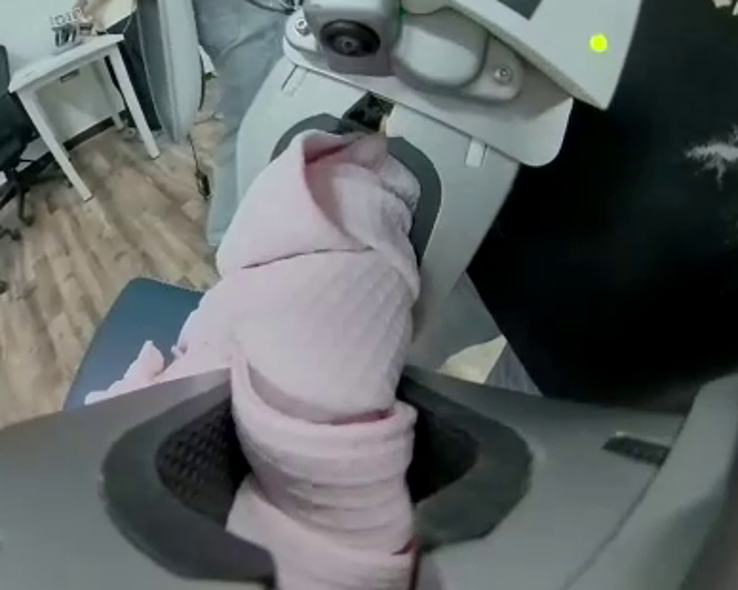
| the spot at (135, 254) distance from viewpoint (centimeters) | 96.3 |
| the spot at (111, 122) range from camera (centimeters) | 138.1 |
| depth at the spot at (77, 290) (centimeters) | 83.7 |
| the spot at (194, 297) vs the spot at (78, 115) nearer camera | spot at (194, 297) |
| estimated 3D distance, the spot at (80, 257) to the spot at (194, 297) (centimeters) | 101.6 |
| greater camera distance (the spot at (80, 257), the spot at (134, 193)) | spot at (134, 193) |
